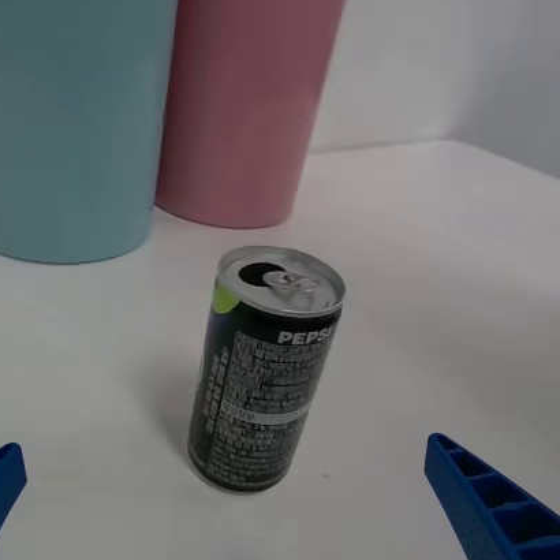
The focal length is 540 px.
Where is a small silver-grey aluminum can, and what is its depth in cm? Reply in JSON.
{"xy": [261, 372], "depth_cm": 21.0}
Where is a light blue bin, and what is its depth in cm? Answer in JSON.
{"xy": [48, 74], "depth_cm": 32.2}
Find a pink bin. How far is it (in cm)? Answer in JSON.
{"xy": [253, 79], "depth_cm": 41.8}
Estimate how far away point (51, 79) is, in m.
0.324
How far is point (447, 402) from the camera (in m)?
0.326
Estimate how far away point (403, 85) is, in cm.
77.0
